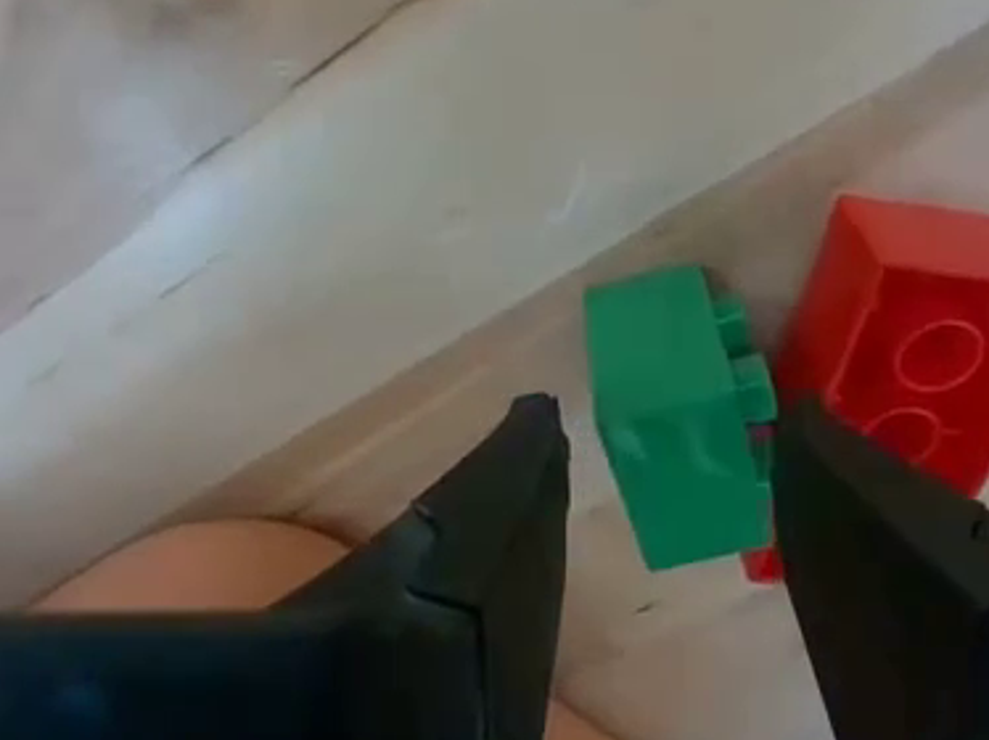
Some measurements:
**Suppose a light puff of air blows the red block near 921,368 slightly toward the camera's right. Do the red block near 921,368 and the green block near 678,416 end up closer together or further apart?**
further apart

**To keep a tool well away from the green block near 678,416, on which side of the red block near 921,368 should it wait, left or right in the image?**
right

